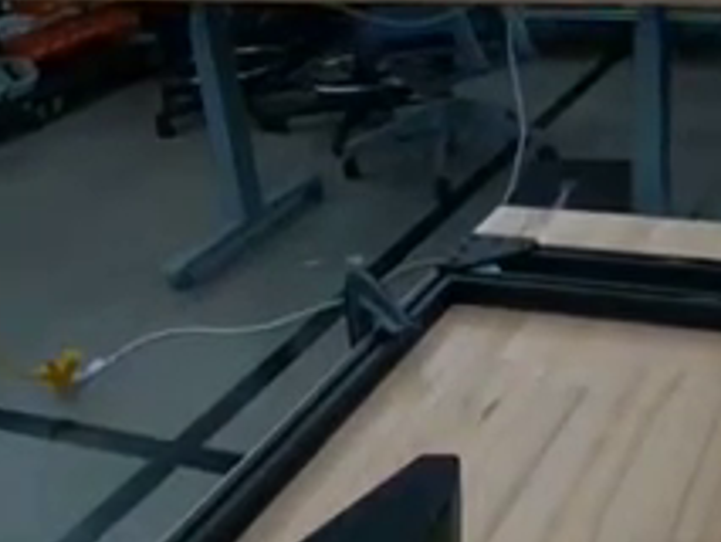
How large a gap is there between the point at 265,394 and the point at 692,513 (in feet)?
7.173

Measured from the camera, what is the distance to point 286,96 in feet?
15.397

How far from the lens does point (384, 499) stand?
0.094 meters

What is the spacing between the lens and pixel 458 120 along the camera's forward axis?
4207mm

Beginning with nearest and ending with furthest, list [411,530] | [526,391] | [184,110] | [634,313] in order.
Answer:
[411,530]
[526,391]
[634,313]
[184,110]

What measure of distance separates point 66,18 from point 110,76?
325 mm

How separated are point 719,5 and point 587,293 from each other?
5.294 feet

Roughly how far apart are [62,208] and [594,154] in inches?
75.09

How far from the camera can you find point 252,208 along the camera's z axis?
3.629 m

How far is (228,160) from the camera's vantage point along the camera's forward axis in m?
3.556

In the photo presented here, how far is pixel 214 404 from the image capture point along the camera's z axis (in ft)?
8.930

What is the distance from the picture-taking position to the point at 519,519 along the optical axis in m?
0.594

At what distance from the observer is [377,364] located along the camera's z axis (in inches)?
29.94

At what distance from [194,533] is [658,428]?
27.9 cm

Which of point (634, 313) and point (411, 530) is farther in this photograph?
point (634, 313)

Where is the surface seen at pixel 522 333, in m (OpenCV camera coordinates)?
(0.120, 0.046, 0.791)

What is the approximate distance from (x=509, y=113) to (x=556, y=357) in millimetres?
3649

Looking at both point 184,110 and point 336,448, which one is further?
point 184,110

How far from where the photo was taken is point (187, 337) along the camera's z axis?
3063 mm

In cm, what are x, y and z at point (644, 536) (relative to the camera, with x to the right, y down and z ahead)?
(15.2, 14.2, 56.3)

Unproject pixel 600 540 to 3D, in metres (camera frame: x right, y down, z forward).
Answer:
(0.129, 0.144, 0.567)

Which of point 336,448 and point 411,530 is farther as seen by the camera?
point 336,448

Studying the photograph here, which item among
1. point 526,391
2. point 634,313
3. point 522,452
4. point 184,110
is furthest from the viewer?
point 184,110
